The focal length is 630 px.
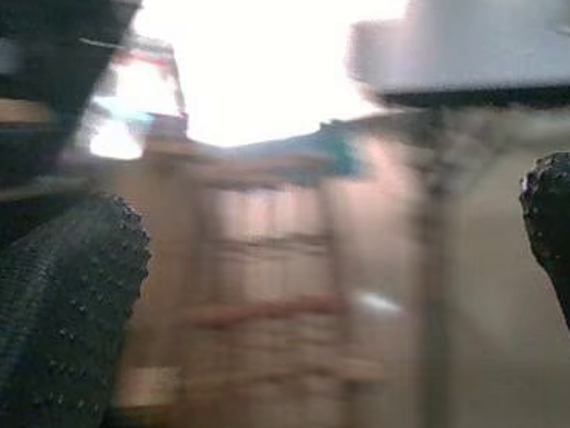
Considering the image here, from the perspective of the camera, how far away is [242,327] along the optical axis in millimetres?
970

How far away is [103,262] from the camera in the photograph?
0.297 ft

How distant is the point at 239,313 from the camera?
0.969m

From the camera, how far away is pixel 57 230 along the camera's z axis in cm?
8.6

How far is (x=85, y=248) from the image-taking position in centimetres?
8.6
